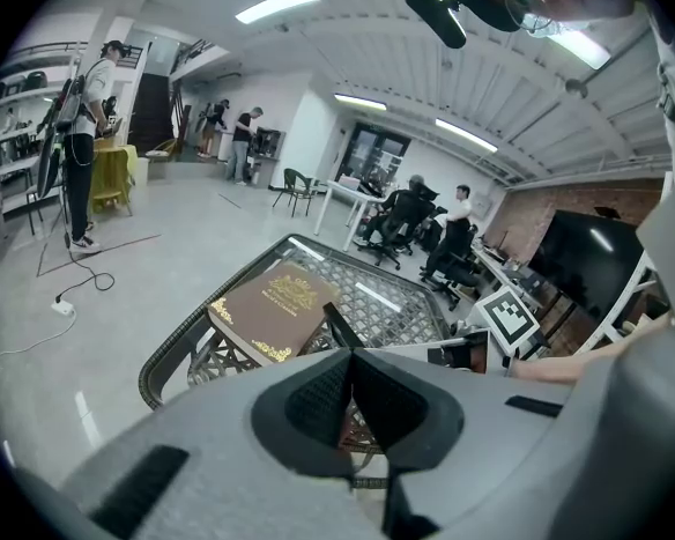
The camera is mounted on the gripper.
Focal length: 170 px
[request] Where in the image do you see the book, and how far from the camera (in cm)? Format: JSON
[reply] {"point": [273, 308], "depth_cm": 28}
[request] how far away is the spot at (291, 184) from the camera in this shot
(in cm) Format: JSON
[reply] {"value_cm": 260}
